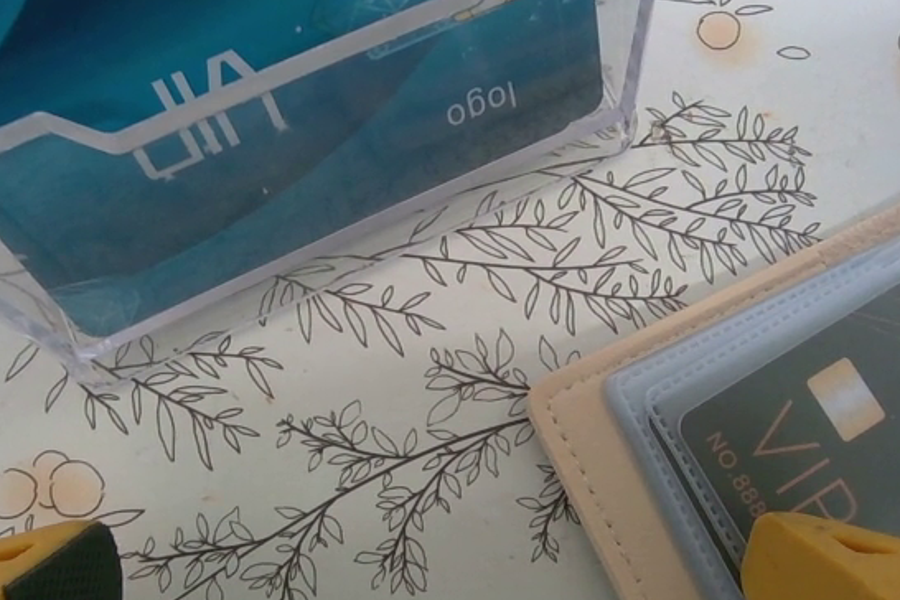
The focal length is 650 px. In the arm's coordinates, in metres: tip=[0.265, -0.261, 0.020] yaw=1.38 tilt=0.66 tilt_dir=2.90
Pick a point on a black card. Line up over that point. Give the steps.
Black card: pixel (834, 432)
Where the gripper would land: (425, 538)
Offset right in the image ≈ 0.063 m
Offset up in the image ≈ 0.016 m
Image right, in the arm's axes = (cos(yaw), sin(yaw)) = (cos(1.38), sin(1.38)) = (0.190, 0.982)
Image up, in the arm's axes = (-sin(yaw), cos(yaw)) = (-0.982, 0.190)
Move = offset right * image right + offset up * image up = 0.063 * (0.190, 0.982) + 0.016 * (-0.982, 0.190) = (-0.004, 0.065) m
Target = tip + move = (0.265, -0.261) + (-0.004, 0.065) = (0.261, -0.196) m
Distance to move = sqrt((-0.004)^2 + 0.065^2) = 0.065 m
Lined up already (within 0.02 m)? 0.065 >= 0.02, so no
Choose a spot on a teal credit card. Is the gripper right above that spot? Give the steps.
Teal credit card: pixel (98, 20)
Where the gripper would land: (425, 538)
Offset right in the image ≈ -0.039 m
Offset up in the image ≈ 0.066 m
Image right, in the arm's axes = (cos(yaw), sin(yaw)) = (cos(1.38), sin(1.38)) = (0.190, 0.982)
Image up, in the arm's axes = (-sin(yaw), cos(yaw)) = (-0.982, 0.190)
Move = offset right * image right + offset up * image up = -0.039 * (0.190, 0.982) + 0.066 * (-0.982, 0.190) = (-0.072, -0.026) m
Target = tip + move = (0.265, -0.261) + (-0.072, -0.026) = (0.193, -0.287) m
Distance to move = sqrt((-0.072)^2 + (-0.026)^2) = 0.077 m
Lined up (within 0.02 m)? 0.077 >= 0.02, so no
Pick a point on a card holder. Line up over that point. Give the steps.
Card holder: pixel (610, 411)
Where the gripper would land: (425, 538)
Offset right in the image ≈ 0.031 m
Offset up in the image ≈ 0.020 m
Image right, in the arm's axes = (cos(yaw), sin(yaw)) = (cos(1.38), sin(1.38)) = (0.190, 0.982)
Image up, in the arm's axes = (-sin(yaw), cos(yaw)) = (-0.982, 0.190)
Move = offset right * image right + offset up * image up = 0.031 * (0.190, 0.982) + 0.020 * (-0.982, 0.190) = (-0.014, 0.034) m
Target = tip + move = (0.265, -0.261) + (-0.014, 0.034) = (0.251, -0.227) m
Distance to move = sqrt((-0.014)^2 + 0.034^2) = 0.037 m
Lined up already (within 0.02 m)? 0.037 >= 0.02, so no
